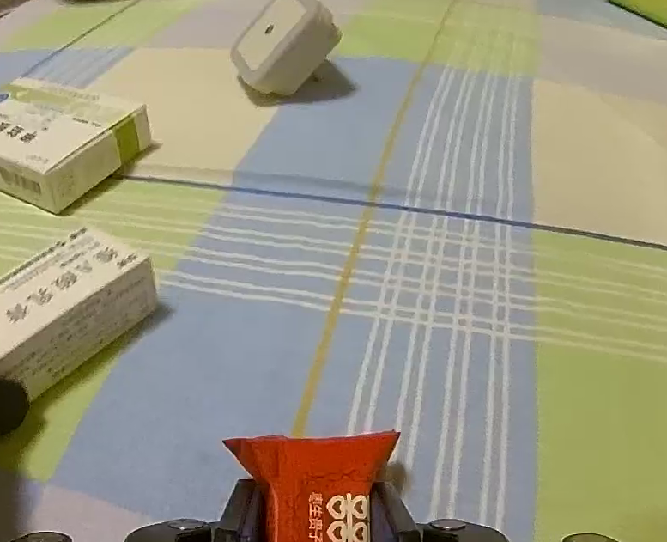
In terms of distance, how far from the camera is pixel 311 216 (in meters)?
0.29

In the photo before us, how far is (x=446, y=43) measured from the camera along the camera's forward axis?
461mm

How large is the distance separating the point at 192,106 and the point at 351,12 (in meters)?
0.21

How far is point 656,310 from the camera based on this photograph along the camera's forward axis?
0.793ft

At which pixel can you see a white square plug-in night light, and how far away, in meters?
(286,42), 0.352 meters

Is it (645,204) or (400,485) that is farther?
(645,204)

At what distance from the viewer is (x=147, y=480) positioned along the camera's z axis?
7.13 inches

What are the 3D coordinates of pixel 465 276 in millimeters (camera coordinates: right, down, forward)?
(53, 2, 257)

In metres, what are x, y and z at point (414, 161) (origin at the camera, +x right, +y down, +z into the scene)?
(0.041, -0.056, 0.324)

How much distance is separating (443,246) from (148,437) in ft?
0.48

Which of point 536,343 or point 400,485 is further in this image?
point 536,343

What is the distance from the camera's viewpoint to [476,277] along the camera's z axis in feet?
0.84

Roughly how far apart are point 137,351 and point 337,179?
0.14 meters

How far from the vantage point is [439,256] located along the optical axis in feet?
0.87

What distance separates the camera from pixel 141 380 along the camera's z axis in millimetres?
213

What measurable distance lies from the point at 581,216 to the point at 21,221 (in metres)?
0.27

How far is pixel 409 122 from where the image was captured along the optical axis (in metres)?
0.36

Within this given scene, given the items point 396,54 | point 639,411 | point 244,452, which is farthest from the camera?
point 396,54
